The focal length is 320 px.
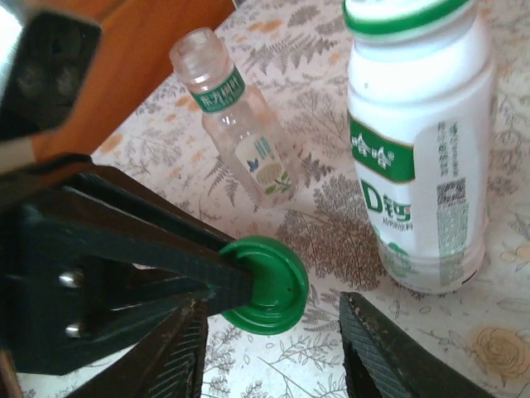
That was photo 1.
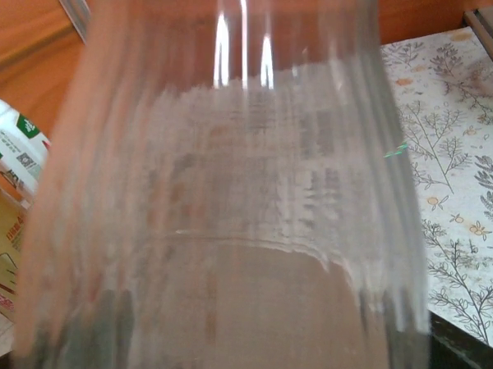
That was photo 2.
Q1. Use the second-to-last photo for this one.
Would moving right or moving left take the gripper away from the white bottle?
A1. Left

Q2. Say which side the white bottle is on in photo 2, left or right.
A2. Left

